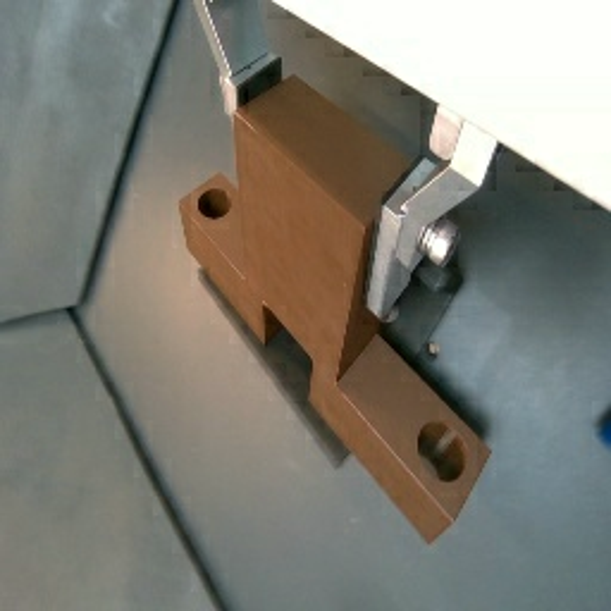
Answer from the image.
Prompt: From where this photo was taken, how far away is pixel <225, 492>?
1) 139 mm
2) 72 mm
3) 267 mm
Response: 3

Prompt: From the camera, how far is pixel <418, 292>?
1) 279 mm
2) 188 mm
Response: 2

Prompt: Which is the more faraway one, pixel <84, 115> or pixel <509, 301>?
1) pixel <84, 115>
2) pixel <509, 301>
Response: 1

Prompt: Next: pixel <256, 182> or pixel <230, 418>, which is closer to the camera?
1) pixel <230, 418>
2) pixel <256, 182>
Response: 2

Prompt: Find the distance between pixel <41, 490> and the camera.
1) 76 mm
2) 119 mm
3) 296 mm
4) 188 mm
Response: 3

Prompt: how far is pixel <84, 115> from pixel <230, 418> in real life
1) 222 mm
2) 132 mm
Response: 1

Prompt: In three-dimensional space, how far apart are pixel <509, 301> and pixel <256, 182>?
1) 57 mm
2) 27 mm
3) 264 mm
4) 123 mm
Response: 4

